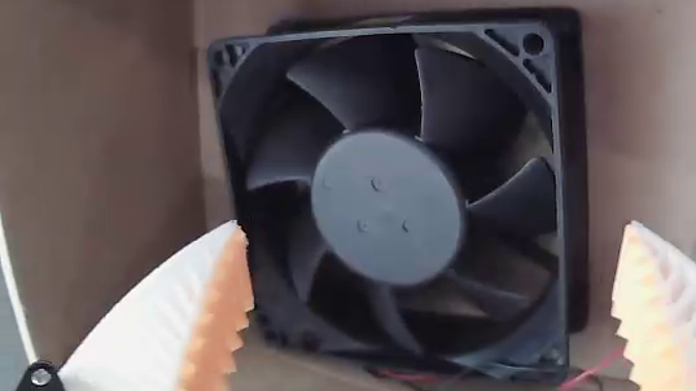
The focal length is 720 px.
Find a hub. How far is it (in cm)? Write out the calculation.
Position in the image: (386, 206)
Edges: (313, 182), (463, 232)
Size in the image = sqrt((463 - 313)**2 + (232 - 182)**2) = 158 px
Real size ~ 4.1 cm
Depth = focal length * real size / size in the image = 720 * 4.1 / 158 = 18.7 cm
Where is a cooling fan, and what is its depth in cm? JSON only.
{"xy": [405, 152], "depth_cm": 17.1}
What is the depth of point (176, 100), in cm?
21.7
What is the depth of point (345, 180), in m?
0.179
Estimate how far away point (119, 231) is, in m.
0.197
